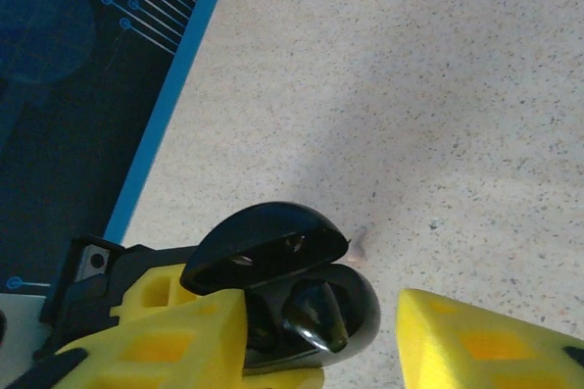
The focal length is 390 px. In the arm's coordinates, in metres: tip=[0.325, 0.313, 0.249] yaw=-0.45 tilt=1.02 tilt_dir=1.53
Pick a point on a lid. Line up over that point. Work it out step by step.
Lid: at (268, 242)
Going straight down, the gripper lands at: (320, 308)
Offset right in the image ≈ -0.008 m
Offset up in the image ≈ 0.015 m
Image right, in the arm's axes = (cos(yaw), sin(yaw)) = (cos(-0.45), sin(-0.45)) = (0.900, -0.435)
Image up, in the arm's axes = (-sin(yaw), cos(yaw)) = (0.435, 0.900)
Move = offset right * image right + offset up * image up = -0.008 * (0.900, -0.435) + 0.015 * (0.435, 0.900) = (-0.001, 0.017) m
Target = tip + move = (0.325, 0.313) + (-0.001, 0.017) = (0.324, 0.330) m
Distance to move = sqrt((-0.001)^2 + 0.017^2) = 0.017 m
Lined up already (within 0.02 m)? 0.017 < 0.02, so yes
